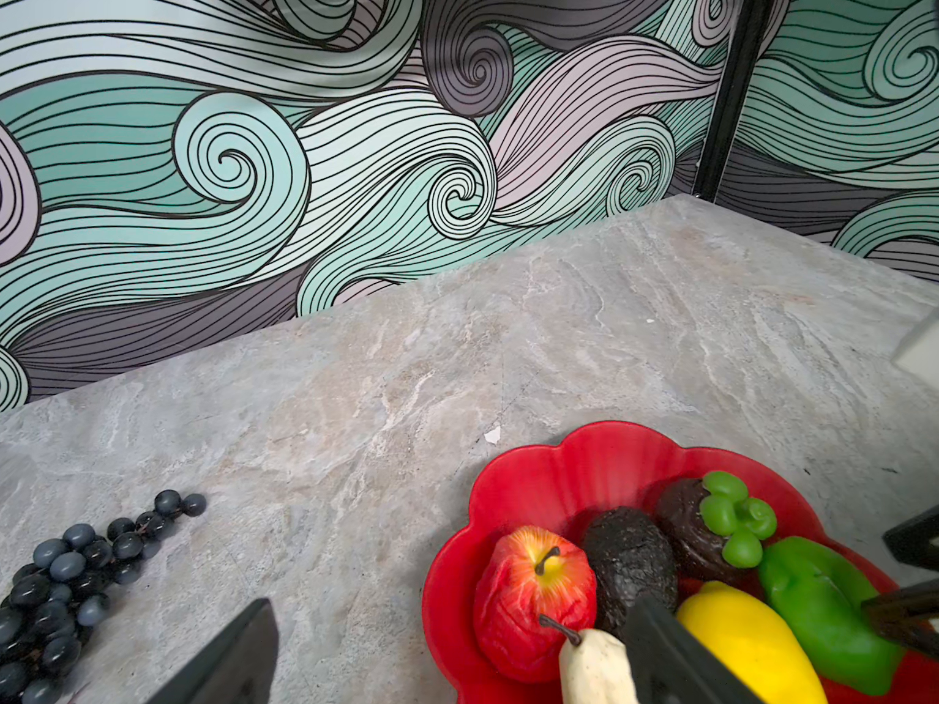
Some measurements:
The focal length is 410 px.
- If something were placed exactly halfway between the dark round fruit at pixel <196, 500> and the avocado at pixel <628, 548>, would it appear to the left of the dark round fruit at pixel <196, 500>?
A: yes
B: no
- B: no
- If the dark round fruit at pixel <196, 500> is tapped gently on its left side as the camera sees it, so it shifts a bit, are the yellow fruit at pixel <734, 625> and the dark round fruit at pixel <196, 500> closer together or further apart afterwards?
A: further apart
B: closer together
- B: closer together
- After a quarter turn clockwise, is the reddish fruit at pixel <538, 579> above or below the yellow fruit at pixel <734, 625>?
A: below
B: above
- B: above
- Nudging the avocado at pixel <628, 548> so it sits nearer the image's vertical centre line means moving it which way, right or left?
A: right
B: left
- B: left
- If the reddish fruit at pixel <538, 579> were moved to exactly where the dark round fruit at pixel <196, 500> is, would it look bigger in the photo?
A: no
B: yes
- A: no
